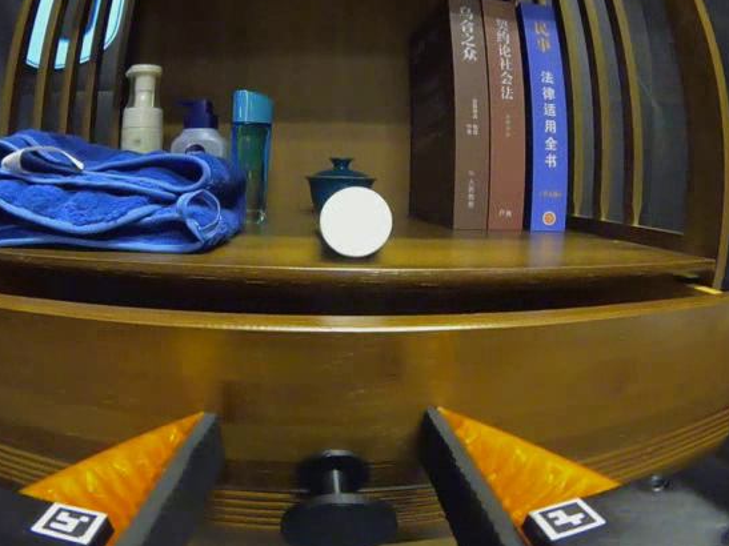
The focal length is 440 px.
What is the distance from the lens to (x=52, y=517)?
0.059 metres

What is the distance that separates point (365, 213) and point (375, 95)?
14.51 inches

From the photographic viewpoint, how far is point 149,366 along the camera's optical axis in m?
0.134

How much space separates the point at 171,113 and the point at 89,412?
48.4 cm

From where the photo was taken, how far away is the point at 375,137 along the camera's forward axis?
0.531 m

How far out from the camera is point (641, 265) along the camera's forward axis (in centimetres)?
22.8

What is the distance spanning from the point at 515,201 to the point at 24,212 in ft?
1.317

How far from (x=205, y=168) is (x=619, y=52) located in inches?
14.80

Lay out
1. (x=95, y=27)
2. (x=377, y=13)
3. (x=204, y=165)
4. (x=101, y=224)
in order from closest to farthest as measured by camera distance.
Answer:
(x=101, y=224)
(x=204, y=165)
(x=95, y=27)
(x=377, y=13)

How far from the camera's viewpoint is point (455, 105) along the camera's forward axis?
37.6 cm

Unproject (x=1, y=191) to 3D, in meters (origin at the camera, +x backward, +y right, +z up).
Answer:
(-0.185, -0.210, 0.051)

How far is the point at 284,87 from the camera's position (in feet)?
1.642

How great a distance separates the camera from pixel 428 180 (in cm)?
46.8

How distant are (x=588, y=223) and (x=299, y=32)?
17.32 inches

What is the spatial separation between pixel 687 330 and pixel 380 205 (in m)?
0.176

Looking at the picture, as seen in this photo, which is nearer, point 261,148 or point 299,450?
point 299,450

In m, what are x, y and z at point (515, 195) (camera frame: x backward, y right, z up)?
(-0.400, 0.147, 0.084)

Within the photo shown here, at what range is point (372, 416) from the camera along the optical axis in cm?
14.8

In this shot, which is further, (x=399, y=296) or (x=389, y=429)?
(x=399, y=296)

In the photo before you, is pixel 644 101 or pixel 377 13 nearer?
pixel 377 13

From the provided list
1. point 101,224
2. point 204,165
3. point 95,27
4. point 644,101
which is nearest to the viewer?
point 101,224

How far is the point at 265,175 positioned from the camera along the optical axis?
0.415 metres

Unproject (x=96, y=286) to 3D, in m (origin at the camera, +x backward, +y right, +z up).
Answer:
(-0.198, -0.139, -0.011)
